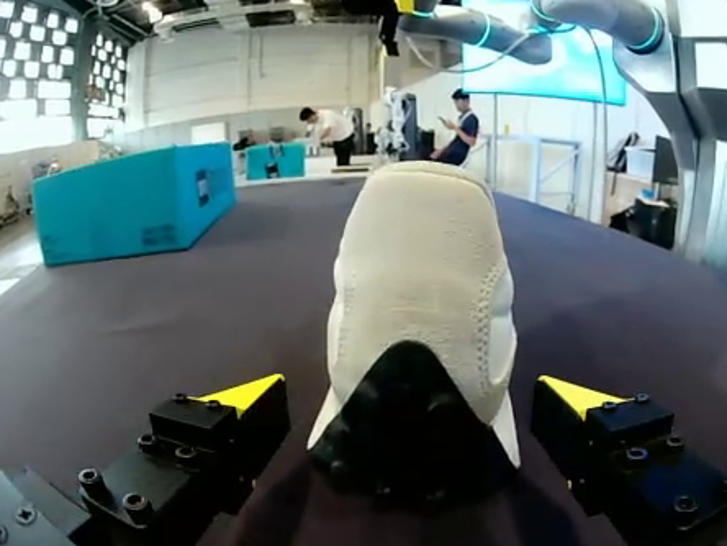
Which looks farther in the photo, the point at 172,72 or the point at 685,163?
the point at 172,72

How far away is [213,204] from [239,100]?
687.0cm

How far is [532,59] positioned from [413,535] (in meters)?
1.016

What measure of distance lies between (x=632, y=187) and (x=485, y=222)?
3.162 m

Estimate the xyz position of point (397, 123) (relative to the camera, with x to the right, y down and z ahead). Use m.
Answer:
(0.378, -1.832, 3.980)

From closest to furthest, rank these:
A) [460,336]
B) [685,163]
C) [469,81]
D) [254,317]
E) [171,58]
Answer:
1. [460,336]
2. [254,317]
3. [685,163]
4. [469,81]
5. [171,58]

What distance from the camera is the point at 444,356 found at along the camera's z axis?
3.54 inches

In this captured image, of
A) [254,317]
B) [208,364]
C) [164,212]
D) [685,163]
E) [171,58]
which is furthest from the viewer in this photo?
[171,58]

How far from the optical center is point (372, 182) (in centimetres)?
9.5

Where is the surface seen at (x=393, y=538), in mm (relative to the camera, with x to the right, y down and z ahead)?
(7, 99, 101)

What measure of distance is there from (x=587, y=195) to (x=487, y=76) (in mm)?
1973

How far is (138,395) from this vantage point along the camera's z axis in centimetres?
17.2

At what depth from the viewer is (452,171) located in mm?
89

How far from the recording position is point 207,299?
11.72 inches

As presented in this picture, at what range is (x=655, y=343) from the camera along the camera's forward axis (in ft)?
0.596

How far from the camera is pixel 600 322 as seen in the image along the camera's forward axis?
0.221 metres

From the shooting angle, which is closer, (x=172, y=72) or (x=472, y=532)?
(x=472, y=532)

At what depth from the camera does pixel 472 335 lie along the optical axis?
0.092m

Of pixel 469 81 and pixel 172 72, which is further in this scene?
pixel 172 72

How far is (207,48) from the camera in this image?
5.578m

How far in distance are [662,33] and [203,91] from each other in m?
7.505

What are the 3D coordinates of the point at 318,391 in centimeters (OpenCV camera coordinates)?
(-2.6, 6.6, 18.5)
